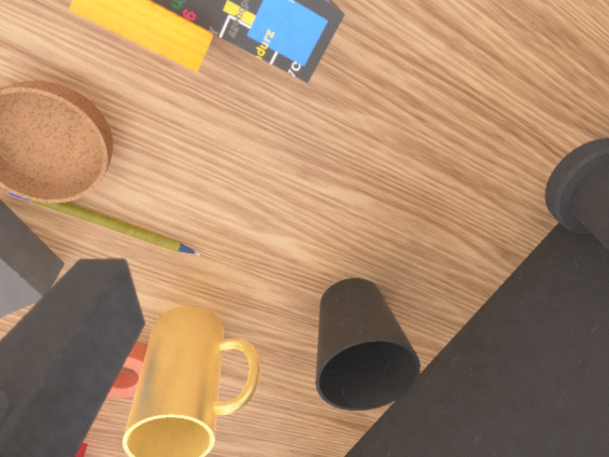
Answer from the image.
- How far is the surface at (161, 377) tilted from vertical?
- 0°
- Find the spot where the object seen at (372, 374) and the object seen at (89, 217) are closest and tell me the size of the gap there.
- 5 inches
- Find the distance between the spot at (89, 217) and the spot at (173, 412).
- 6 inches
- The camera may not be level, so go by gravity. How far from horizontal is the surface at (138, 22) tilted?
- 11°
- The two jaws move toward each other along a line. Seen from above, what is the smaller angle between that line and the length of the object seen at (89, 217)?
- 32°
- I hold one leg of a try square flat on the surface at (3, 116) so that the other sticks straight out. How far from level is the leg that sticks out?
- 90°
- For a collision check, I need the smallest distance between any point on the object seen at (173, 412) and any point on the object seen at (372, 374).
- 2 inches
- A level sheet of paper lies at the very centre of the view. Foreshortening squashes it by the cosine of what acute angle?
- 35°
